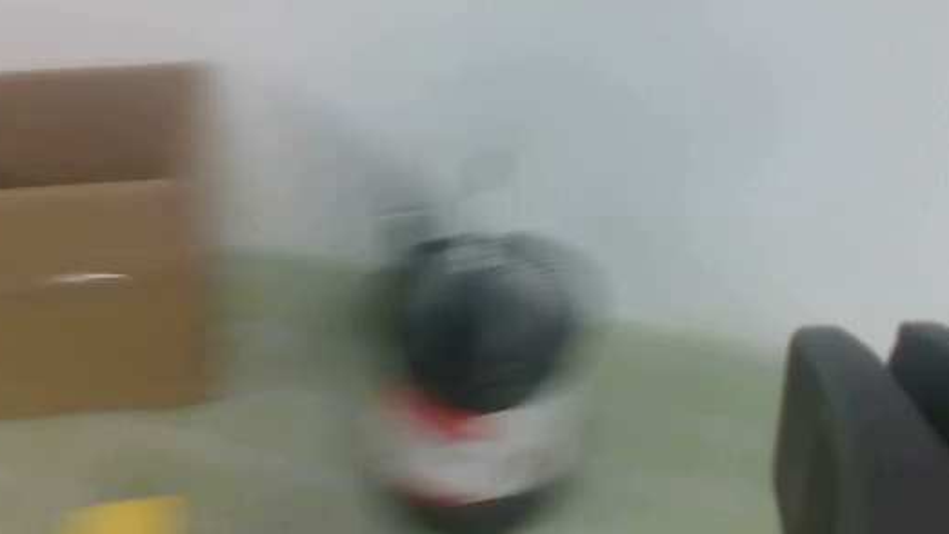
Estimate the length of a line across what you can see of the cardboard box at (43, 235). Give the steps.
True span ≈ 19.3 cm
Edges: (40, 74), (48, 413)
Span in the image = √((48 - 40)² + (413 - 74)²) = 339 px
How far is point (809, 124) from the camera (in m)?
0.583
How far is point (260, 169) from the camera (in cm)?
67.2
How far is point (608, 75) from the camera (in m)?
0.591
